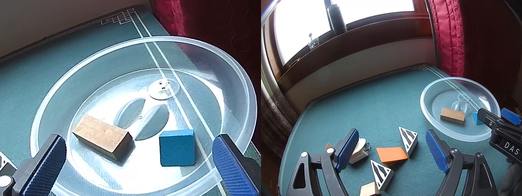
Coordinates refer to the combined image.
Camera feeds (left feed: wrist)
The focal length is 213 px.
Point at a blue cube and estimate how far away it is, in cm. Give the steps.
Position in the image: (176, 148)
Edge pixels: (159, 148), (195, 146)
Span in the image = √((195 − 159)² + (148 − 146)²) = 36 px
Real span ≈ 3.1 cm
Depth = focal length × real span / span in the image = 213 × 3.1 / 36 = 18.3 cm
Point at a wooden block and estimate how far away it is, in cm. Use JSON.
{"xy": [101, 136], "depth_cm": 19.9}
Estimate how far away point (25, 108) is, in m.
0.293
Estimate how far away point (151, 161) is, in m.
0.183
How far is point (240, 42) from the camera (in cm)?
29.4
